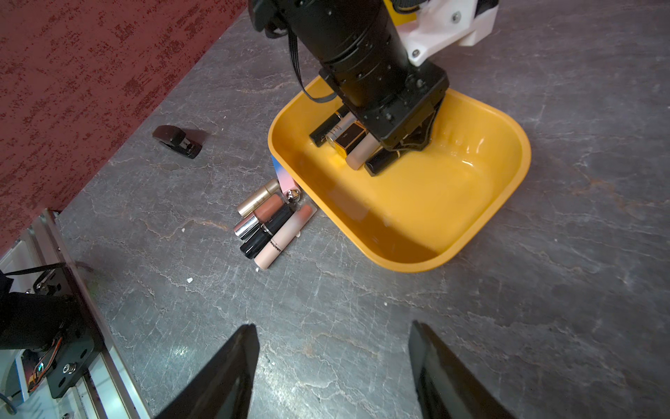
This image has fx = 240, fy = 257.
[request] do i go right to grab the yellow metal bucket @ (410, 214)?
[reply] Yes
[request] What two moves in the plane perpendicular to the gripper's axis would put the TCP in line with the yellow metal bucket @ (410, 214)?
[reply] 0.085 m to the right, 0.035 m down
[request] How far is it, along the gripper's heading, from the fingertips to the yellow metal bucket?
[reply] 0.162 m
